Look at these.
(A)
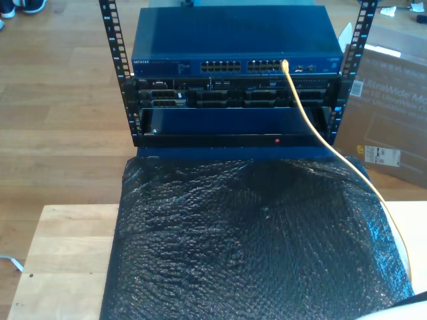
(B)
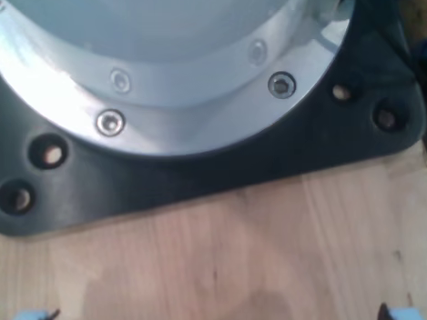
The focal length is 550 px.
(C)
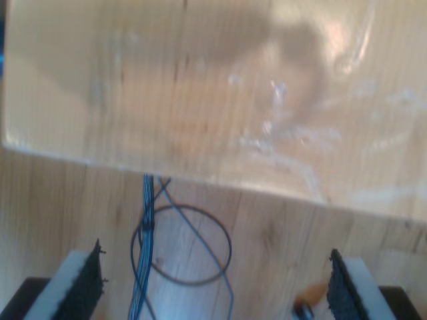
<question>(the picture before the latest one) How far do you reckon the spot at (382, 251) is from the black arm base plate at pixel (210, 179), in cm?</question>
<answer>6.1</answer>
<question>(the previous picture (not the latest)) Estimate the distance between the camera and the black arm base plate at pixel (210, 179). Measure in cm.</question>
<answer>16.7</answer>
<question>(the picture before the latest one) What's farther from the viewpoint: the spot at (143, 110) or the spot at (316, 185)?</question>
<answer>spot at (316, 185)</answer>
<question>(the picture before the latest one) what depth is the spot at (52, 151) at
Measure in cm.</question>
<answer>17.9</answer>
